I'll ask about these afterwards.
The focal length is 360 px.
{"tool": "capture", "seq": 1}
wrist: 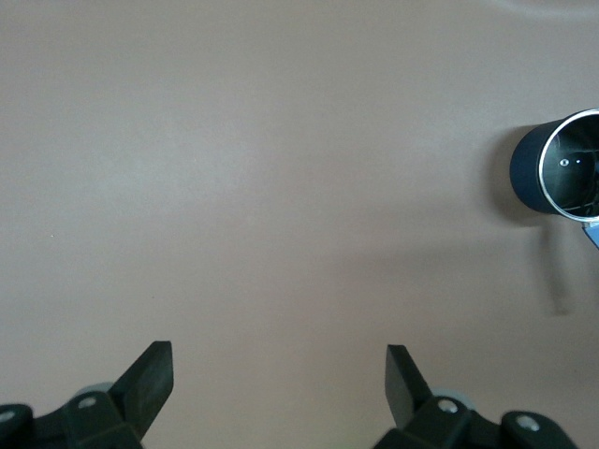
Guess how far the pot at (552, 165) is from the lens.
62.8 centimeters
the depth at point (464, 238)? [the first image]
64.9 centimeters
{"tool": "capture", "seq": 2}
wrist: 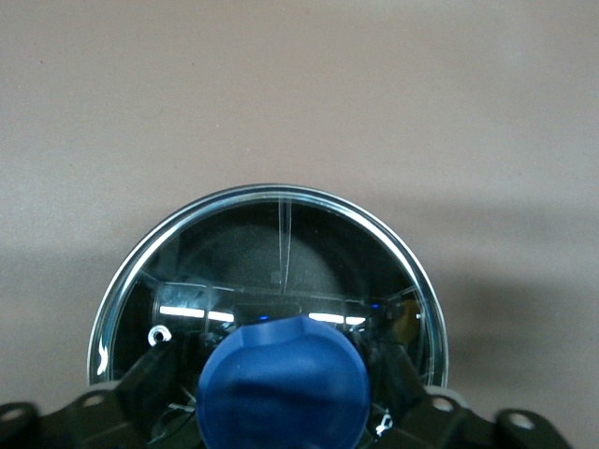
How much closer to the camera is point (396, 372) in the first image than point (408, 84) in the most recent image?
15.0 centimeters
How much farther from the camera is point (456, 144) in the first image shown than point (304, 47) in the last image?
35.5 centimeters
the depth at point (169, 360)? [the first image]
16.0 centimeters
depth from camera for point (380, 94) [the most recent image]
28.1 centimeters
